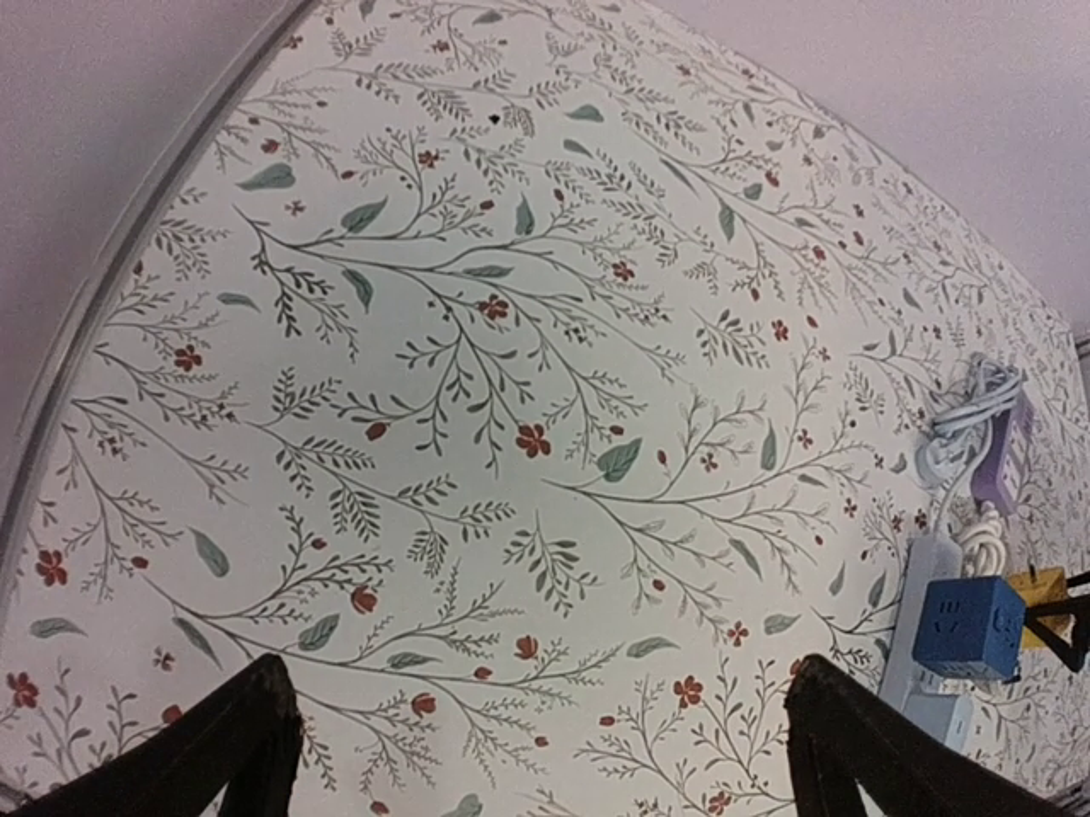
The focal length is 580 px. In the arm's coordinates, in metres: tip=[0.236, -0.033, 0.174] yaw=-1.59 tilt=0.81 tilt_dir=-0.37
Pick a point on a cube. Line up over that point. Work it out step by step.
Cube: pixel (971, 620)
Going straight down, the gripper lands at: (411, 624)
Offset right in the picture ~ 0.333 m
Offset up in the picture ~ -0.025 m
Picture right, in the arm's axes = (cos(yaw), sin(yaw)) = (cos(-1.59), sin(-1.59)) = (-0.019, -1.000)
Picture up, in the arm's axes = (-sin(yaw), cos(yaw)) = (1.000, -0.019)
Move = offset right * picture right + offset up * picture up = 0.333 * (-0.019, -1.000) + (-0.025) * (1.000, -0.019) = (-0.031, -0.333) m
New position = tip + move = (0.236, -0.033) + (-0.031, -0.333) = (0.205, -0.366) m
Distance to move = sqrt((-0.031)**2 + (-0.333)**2) = 0.334 m
Lined up to begin with (within 0.02 m)? 0.334 >= 0.02, so no
